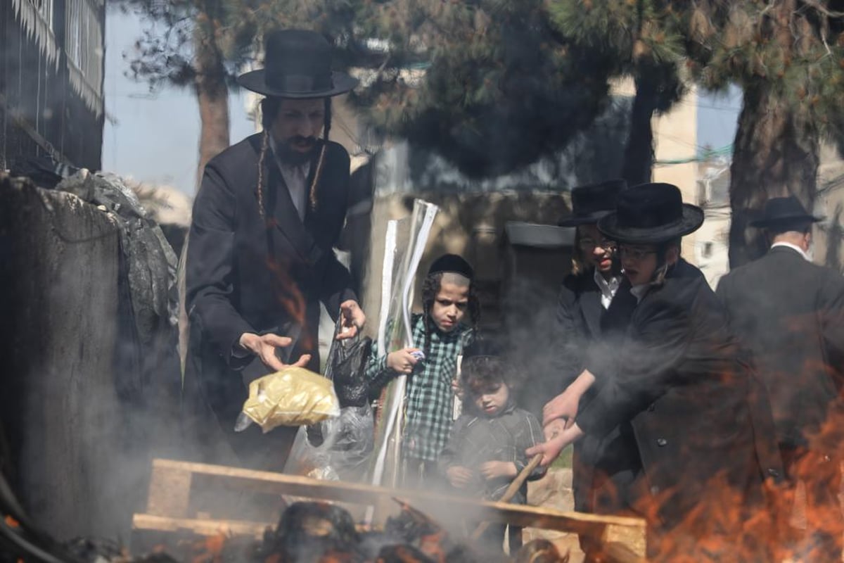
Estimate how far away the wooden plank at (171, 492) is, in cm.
693.7
